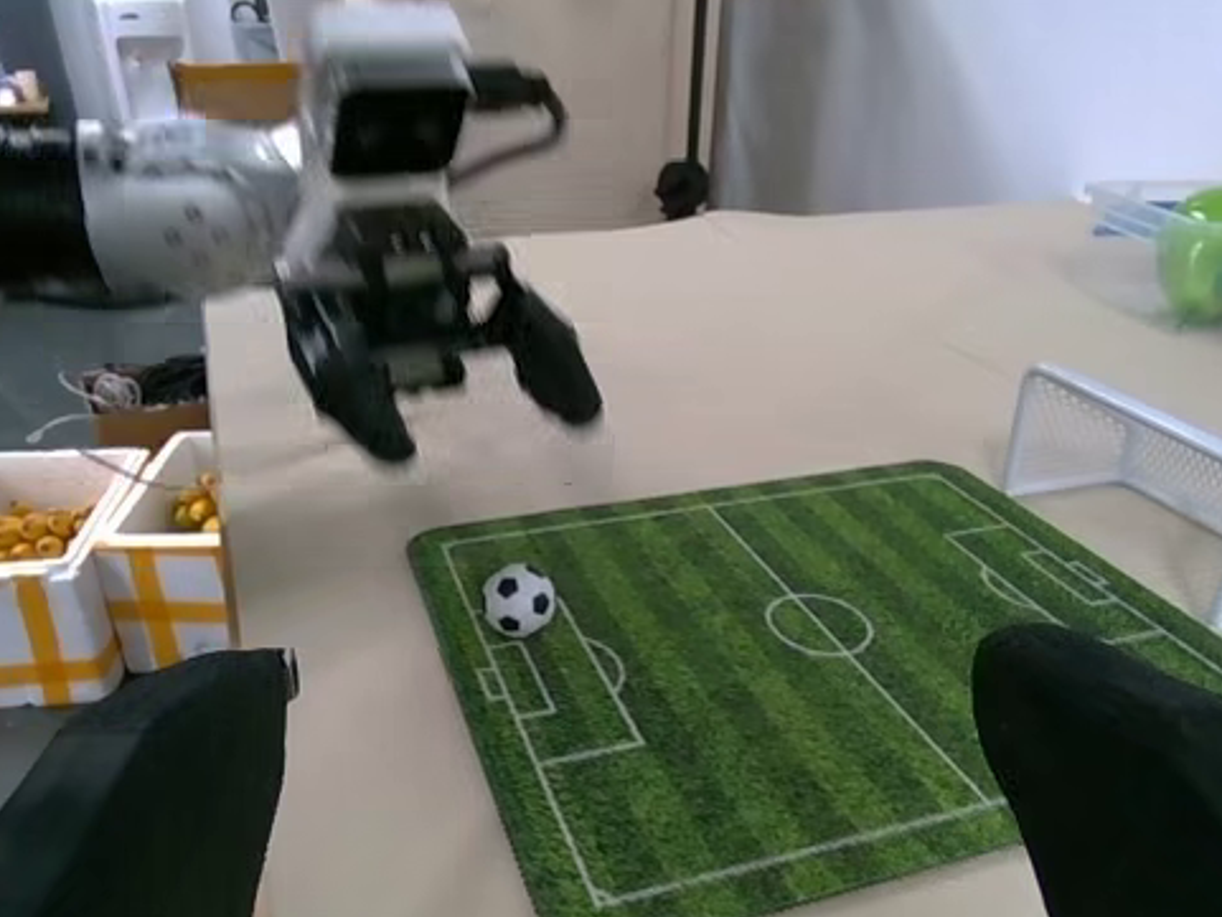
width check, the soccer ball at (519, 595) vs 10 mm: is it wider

Yep

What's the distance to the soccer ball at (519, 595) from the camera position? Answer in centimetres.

Roughly 31.1 cm

